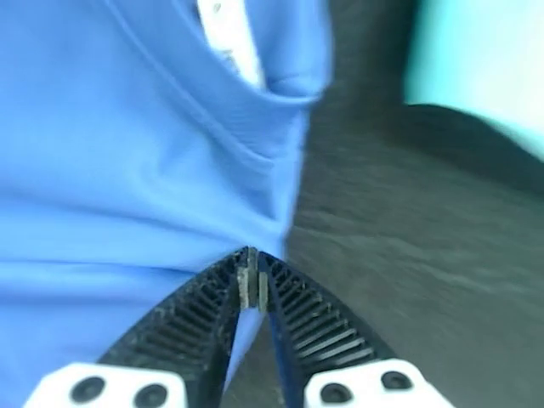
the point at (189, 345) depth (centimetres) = 8.8
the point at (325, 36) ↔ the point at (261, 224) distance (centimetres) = 6.8
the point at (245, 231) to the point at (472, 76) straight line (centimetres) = 8.6
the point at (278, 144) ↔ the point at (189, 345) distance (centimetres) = 7.4
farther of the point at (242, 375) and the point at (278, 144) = point at (242, 375)
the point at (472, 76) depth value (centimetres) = 10.8
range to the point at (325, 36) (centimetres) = 13.0
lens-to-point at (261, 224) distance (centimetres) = 14.0
